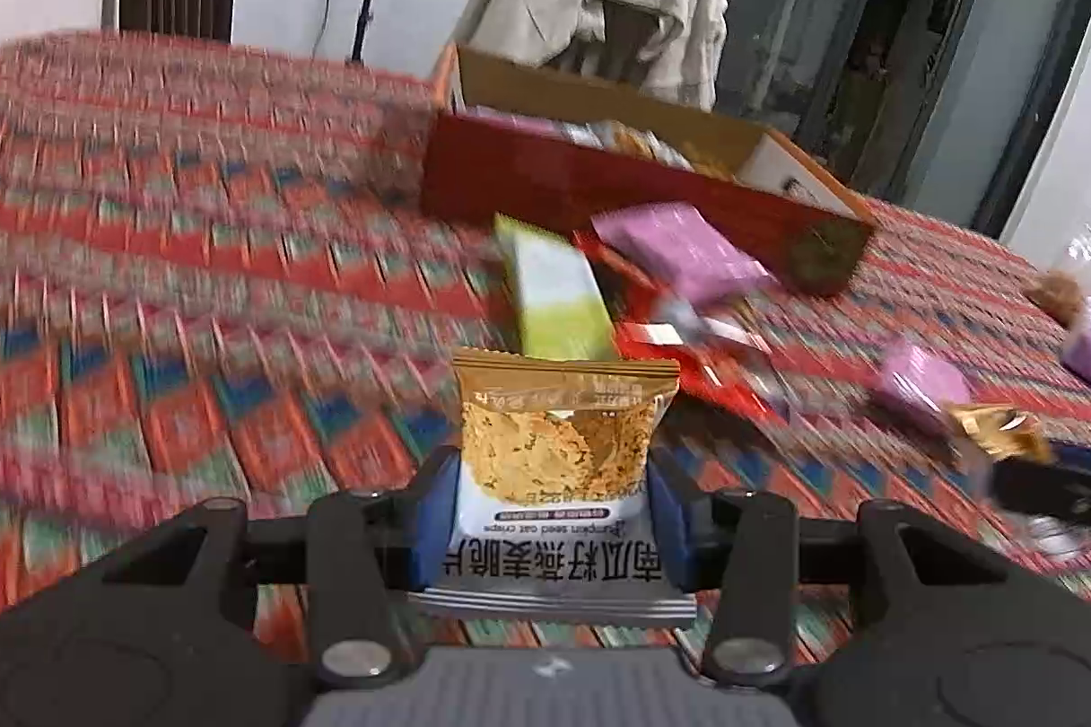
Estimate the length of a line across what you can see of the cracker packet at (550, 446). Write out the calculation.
True span ≈ 4.1 cm
Edges: (462, 443), (648, 450)
Apparent span = √((648 − 462)² + (450 − 443)²) = 186 px
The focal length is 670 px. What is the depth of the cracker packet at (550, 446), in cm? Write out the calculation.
Distance from the camera = focal length × true span / apparent span = 670 × 4.1 / 186 = 14.8 cm
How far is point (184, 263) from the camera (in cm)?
29.7
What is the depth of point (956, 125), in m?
2.299
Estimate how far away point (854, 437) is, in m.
0.333
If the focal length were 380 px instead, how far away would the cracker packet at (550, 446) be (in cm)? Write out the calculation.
Distance from the camera = focal length × true span / apparent span = 380 × 4.1 / 186 = 8.4 cm
